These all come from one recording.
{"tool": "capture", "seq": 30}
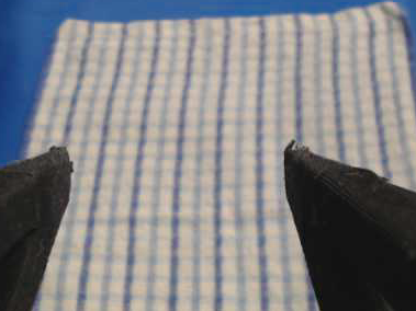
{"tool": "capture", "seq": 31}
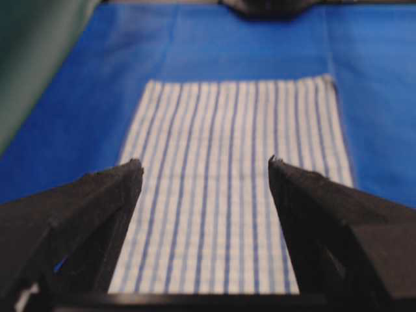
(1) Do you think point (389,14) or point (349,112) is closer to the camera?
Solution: It looks like point (349,112) is nearer.
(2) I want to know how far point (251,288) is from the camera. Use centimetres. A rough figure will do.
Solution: Roughly 37 cm.
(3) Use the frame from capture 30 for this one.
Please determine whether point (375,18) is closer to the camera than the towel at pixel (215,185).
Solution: No
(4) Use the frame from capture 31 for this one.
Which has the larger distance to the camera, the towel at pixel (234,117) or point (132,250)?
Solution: The towel at pixel (234,117), I'd say.
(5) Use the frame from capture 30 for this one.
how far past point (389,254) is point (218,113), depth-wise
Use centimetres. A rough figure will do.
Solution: Point (218,113) sits 40 cm further back.
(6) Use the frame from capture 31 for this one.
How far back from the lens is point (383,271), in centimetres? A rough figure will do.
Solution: About 9 cm.
